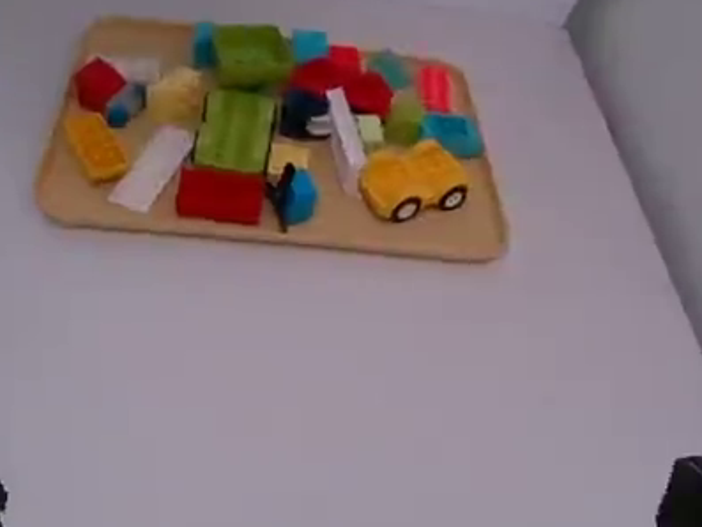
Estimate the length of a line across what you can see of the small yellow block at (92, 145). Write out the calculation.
Actual size ≈ 3.4 cm
Endpoints: (74, 156), (113, 134)
Size in pixels = √((113 - 74)² + (156 - 134)²) = 45 px
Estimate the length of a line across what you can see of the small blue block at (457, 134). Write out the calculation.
Actual size ≈ 6.0 cm
Endpoints: (425, 118), (484, 148)
Size in pixels = √((484 - 425)² + (148 - 118)²) = 66 px
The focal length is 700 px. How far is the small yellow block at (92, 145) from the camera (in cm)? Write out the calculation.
Depth = focal length · actual size / size in pixels = 700 · 3.4 / 45 = 52.9 cm
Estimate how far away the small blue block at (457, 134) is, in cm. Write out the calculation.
Depth = focal length · actual size / size in pixels = 700 · 6.0 / 66 = 63.6 cm
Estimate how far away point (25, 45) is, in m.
0.64
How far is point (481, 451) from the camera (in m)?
0.46
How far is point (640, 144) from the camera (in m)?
0.71
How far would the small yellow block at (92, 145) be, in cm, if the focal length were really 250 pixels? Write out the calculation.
Depth = focal length · actual size / size in pixels = 250 · 3.4 / 45 = 18.9 cm
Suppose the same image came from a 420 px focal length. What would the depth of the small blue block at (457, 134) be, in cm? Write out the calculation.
Depth = focal length · actual size / size in pixels = 420 · 6.0 / 66 = 38.2 cm
